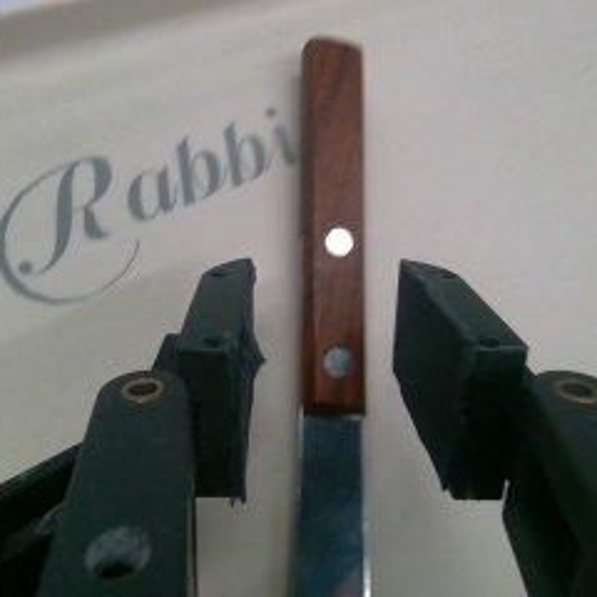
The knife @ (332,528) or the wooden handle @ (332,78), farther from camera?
wooden handle
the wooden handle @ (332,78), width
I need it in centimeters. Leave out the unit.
1.3
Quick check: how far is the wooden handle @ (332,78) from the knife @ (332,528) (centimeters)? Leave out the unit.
10.2
